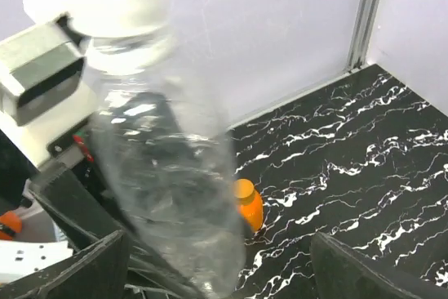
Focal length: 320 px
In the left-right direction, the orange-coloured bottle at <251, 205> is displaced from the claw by 5.4 cm right.
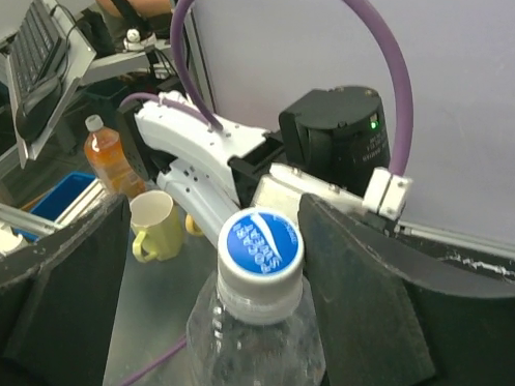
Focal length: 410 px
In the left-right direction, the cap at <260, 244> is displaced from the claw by 1.7 cm right.
